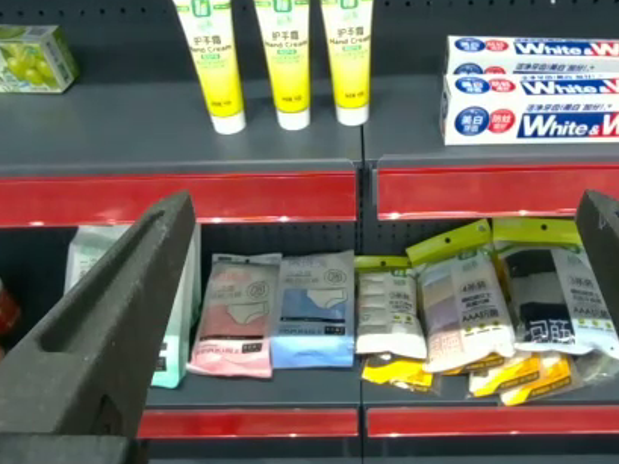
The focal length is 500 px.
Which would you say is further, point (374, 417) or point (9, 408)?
point (374, 417)

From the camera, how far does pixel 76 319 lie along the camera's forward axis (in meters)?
0.089

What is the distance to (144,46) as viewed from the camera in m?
0.567

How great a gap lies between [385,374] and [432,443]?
0.573ft

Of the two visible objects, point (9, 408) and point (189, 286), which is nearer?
point (9, 408)

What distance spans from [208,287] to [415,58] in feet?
1.551

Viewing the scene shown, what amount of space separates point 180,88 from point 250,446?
747mm

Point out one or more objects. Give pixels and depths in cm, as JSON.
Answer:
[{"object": "yellow-green tubes", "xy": [271, 44], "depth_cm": 37.4}]

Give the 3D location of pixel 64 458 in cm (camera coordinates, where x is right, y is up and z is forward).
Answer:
(-2.9, -2.7, 6.3)

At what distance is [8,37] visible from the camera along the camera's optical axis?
46.8 cm

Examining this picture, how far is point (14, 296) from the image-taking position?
85.3 cm

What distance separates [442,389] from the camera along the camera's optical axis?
2.229ft

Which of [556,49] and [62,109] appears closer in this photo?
[556,49]

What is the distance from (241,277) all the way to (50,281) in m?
0.336

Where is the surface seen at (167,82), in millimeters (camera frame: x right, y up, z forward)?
(-140, 148, 503)

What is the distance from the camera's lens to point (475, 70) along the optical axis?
0.416 metres

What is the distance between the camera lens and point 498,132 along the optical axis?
376 millimetres

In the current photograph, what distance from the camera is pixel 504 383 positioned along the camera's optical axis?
0.645 m
